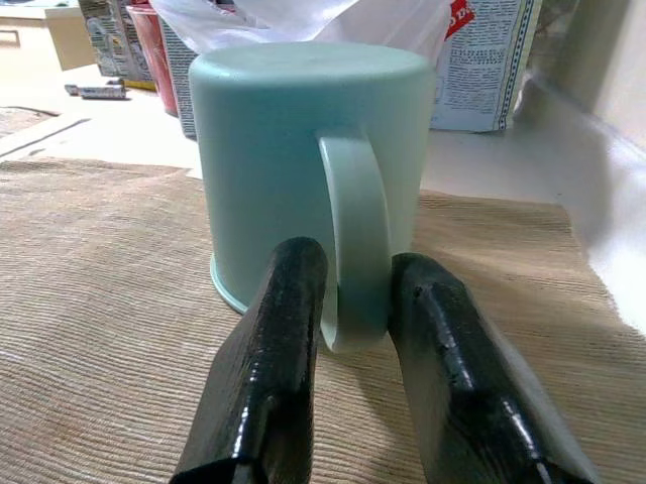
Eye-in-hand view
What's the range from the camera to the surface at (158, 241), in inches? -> 7.2 inches
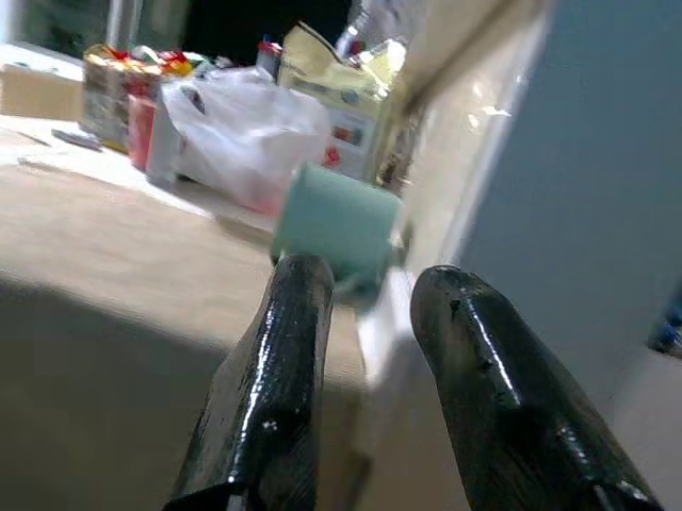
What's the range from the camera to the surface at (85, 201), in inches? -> 14.5 inches
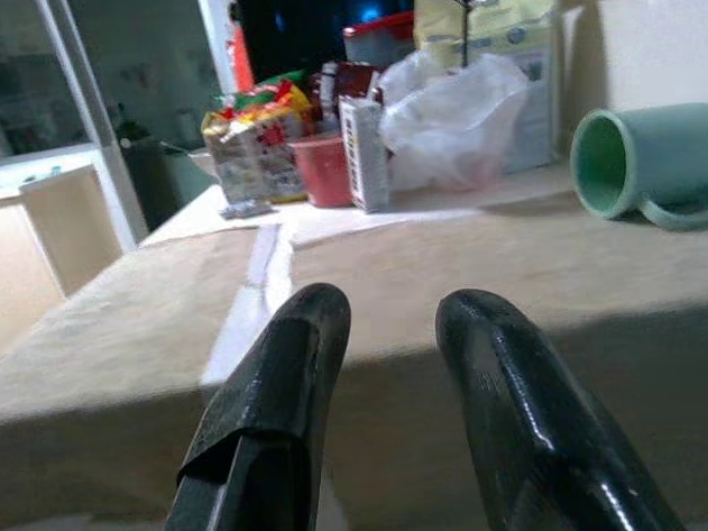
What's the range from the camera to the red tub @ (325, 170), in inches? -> 21.7 inches
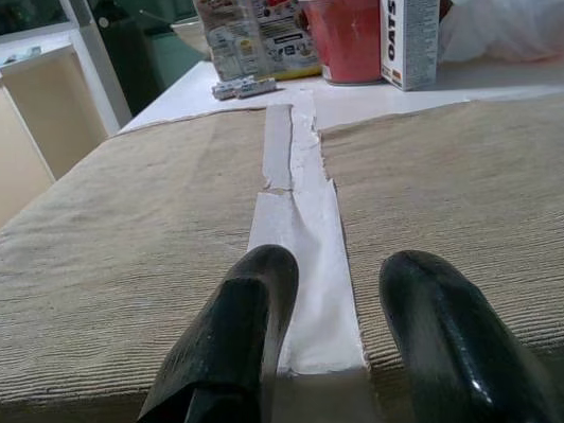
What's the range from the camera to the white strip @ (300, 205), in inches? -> 9.2 inches
